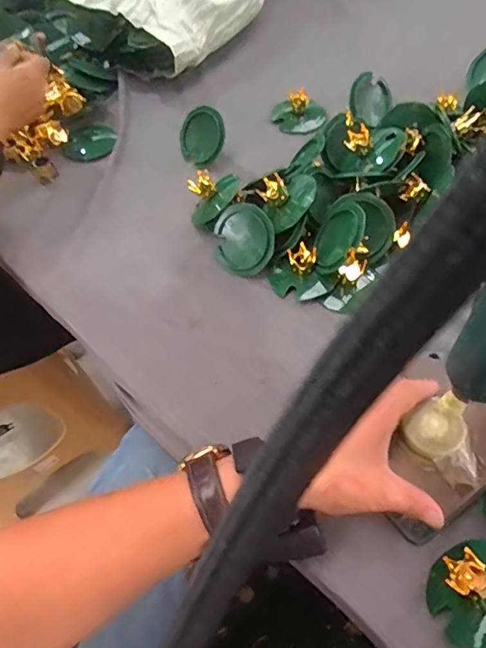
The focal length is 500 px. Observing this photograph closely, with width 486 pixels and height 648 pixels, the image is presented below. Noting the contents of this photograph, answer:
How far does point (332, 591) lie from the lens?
39.9cm

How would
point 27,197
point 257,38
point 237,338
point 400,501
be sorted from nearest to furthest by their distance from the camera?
point 400,501 < point 237,338 < point 27,197 < point 257,38

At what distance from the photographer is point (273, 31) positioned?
0.864 metres

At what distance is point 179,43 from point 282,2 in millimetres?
303

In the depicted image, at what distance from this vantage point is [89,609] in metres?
0.314

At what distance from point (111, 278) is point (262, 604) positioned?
2.143ft

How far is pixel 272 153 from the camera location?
69.5 cm

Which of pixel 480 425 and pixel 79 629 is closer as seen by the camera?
pixel 79 629

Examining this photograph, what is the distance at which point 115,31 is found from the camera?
778mm

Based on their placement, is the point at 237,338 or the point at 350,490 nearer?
the point at 350,490

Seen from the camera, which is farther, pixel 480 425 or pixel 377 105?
pixel 377 105

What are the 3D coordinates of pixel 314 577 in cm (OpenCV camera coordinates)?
(5.8, 20.7, 40.5)

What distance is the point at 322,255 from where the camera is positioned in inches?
21.21

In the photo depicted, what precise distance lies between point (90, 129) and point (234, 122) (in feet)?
0.699

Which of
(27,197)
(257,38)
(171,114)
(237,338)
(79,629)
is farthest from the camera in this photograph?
(257,38)

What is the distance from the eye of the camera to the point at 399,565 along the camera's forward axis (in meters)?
0.397

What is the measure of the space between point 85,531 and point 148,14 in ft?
2.506

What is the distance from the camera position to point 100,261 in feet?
1.895

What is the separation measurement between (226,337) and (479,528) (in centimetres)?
28.3

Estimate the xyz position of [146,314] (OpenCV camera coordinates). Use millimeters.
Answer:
(-104, -10, 536)

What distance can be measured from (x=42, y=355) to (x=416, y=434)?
595mm

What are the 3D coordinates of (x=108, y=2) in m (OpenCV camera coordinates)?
(-0.220, -0.525, 0.809)

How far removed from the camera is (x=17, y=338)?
0.705 metres
